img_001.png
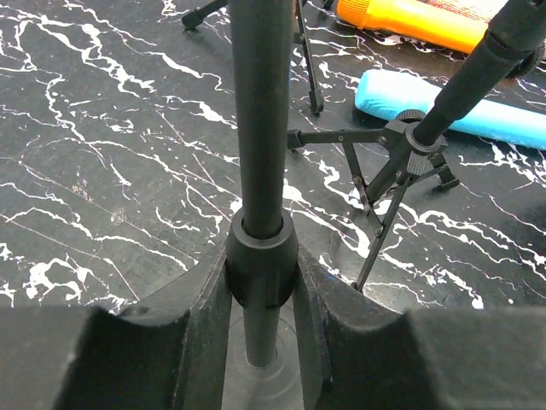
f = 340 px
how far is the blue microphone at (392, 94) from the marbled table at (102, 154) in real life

around 10 in

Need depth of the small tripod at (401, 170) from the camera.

around 8 in

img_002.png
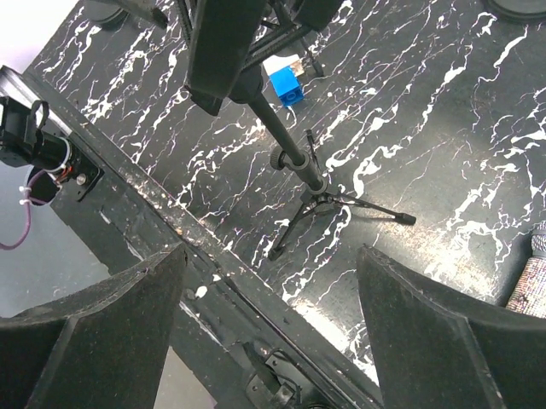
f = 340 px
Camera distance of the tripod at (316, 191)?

around 14 in

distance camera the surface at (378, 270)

around 5 in

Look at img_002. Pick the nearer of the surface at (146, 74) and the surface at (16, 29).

the surface at (146, 74)

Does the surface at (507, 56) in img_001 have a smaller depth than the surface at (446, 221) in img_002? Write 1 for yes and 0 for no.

1

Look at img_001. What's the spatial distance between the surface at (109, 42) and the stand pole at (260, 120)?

around 13 in

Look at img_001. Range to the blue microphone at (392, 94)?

around 12 in

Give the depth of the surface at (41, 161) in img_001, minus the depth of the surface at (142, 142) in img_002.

-11 in

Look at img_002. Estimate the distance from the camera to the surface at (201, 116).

around 21 in

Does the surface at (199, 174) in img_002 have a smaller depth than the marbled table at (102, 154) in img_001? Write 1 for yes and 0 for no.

0

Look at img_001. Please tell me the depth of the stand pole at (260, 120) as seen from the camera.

around 3 in

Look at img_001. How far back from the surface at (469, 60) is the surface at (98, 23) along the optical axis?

around 8 in

